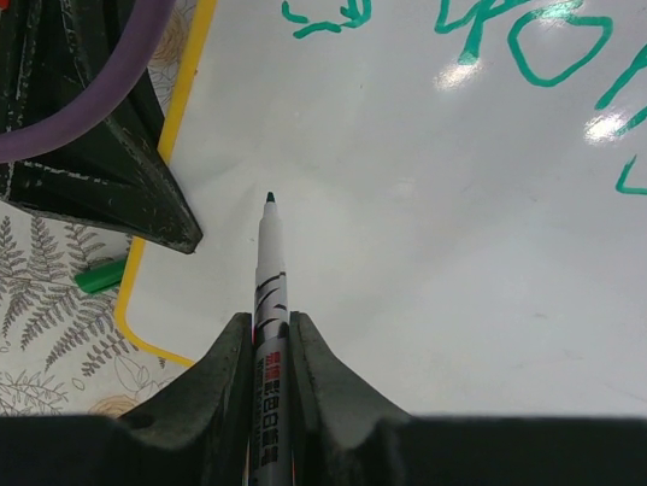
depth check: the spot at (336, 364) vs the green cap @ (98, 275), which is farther the green cap @ (98, 275)
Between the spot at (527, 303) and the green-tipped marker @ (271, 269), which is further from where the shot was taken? the spot at (527, 303)
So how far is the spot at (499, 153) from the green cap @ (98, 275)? about 21.9 cm
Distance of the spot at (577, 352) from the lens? about 25.8 cm
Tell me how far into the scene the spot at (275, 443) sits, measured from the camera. about 10.5 cm
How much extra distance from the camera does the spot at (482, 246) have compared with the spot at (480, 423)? about 18.9 cm
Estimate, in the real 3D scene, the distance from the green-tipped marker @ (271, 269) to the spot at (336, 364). about 5.6 cm
